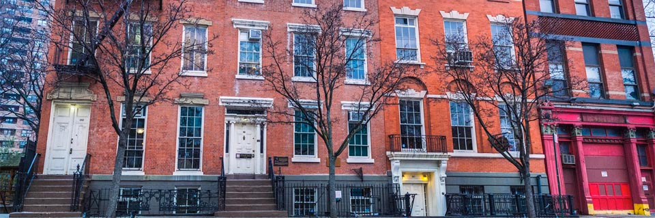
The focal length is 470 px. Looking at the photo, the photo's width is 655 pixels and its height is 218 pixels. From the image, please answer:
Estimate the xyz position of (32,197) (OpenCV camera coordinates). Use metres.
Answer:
(-8.95, 2.69, 14.33)

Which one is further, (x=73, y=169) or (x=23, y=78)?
(x=23, y=78)

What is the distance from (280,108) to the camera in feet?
58.9

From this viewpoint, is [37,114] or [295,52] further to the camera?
[37,114]

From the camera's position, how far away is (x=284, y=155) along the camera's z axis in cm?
1764

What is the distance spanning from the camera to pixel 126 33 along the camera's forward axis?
11523 millimetres

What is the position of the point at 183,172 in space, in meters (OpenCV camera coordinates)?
(-5.06, 2.23, 16.62)

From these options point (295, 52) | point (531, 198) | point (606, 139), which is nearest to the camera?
point (531, 198)

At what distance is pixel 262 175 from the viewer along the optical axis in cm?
1717

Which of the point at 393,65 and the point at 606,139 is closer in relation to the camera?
the point at 393,65

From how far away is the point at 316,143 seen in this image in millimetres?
18094

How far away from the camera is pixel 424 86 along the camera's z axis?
1955 centimetres

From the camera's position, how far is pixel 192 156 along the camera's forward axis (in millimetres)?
16922

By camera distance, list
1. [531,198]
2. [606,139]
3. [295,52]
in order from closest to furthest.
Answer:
[531,198], [295,52], [606,139]

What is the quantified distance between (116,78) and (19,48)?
8.24 meters

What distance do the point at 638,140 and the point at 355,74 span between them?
1306cm

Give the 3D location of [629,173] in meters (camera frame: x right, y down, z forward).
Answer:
(13.11, 2.79, 20.52)

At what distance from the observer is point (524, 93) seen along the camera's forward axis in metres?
14.9

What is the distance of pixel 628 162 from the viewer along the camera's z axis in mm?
20594

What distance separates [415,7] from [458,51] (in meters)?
5.07

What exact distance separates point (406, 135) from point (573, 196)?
7551 mm

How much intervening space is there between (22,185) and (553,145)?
19547 mm

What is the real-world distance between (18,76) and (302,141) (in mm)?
13640
